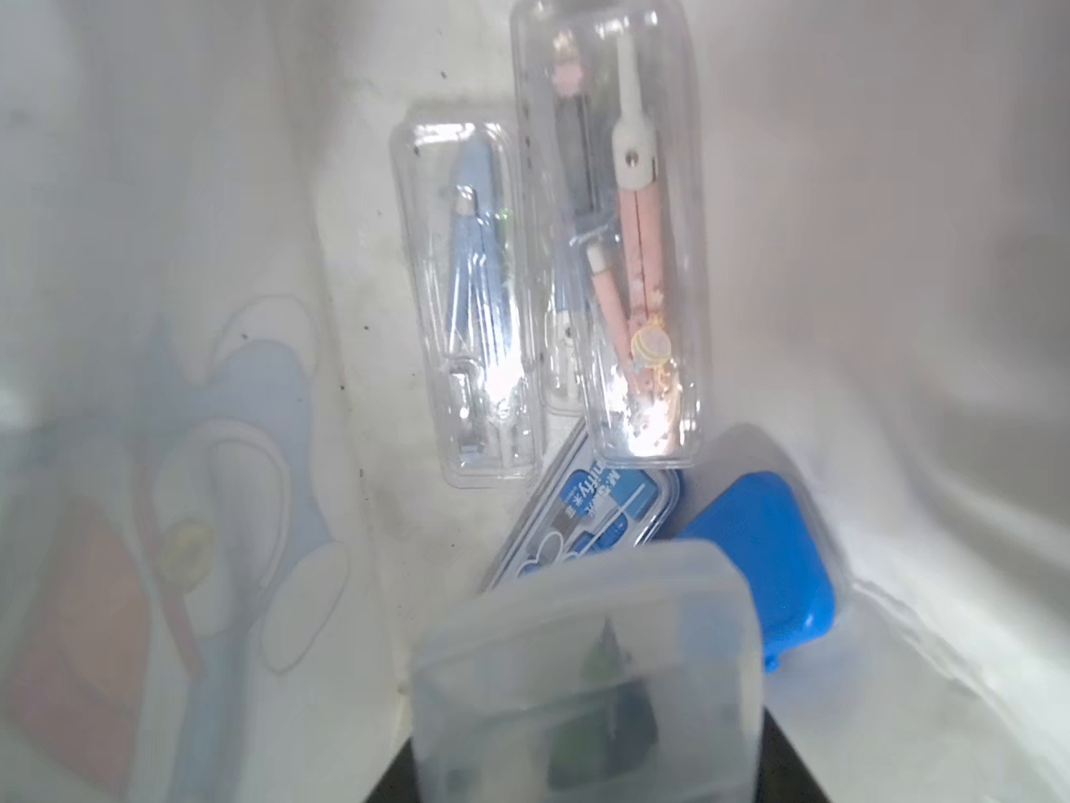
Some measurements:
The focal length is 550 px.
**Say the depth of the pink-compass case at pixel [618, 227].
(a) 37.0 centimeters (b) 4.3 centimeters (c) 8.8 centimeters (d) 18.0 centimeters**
(d) 18.0 centimeters

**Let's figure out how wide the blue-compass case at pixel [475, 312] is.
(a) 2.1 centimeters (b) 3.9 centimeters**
(b) 3.9 centimeters

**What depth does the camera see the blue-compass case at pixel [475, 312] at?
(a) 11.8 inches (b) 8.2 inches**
(b) 8.2 inches

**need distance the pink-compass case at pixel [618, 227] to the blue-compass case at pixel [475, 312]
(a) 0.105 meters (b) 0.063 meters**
(b) 0.063 meters

